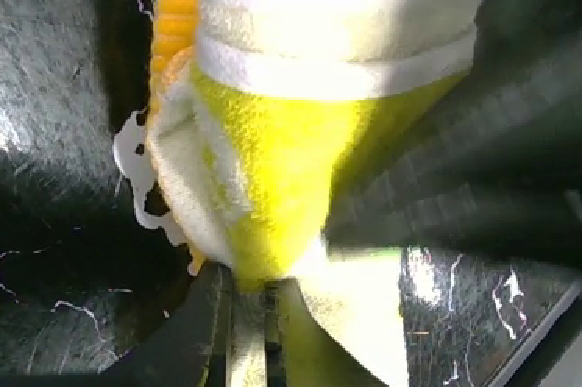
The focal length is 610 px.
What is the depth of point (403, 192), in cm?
11.1
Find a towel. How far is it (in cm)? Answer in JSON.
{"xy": [311, 35], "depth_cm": 10.1}
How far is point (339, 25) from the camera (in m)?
0.10
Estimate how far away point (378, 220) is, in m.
0.12
